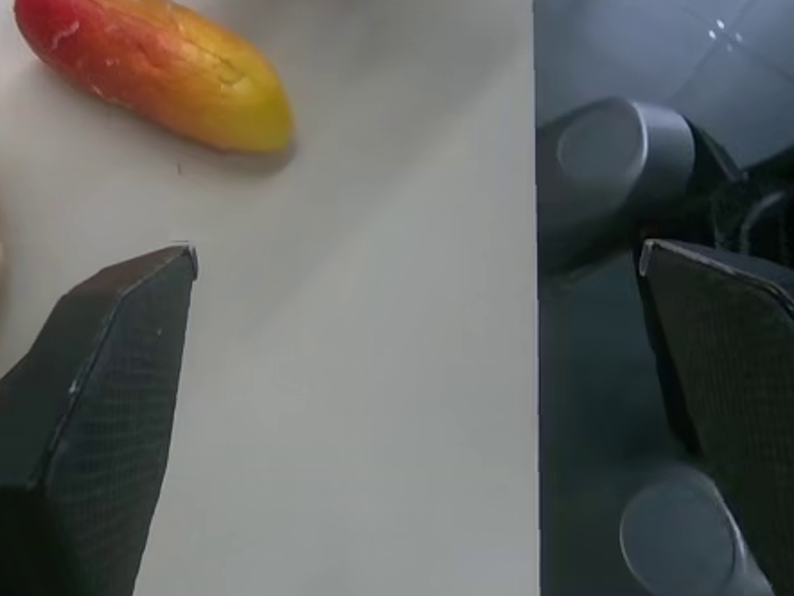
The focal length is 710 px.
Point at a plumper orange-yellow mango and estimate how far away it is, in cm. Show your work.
Pixel: (119, 42)
Edge pixels: (133, 111), (180, 6)
Span in the image = sqrt((180 - 133)^2 + (111 - 6)^2) = 115 px
Actual span: about 4.3 cm
Depth = focal length * actual span / span in the image = 710 * 4.3 / 115 = 26.5 cm
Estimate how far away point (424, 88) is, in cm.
30.4
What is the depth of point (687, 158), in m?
0.423
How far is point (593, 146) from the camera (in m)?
0.453
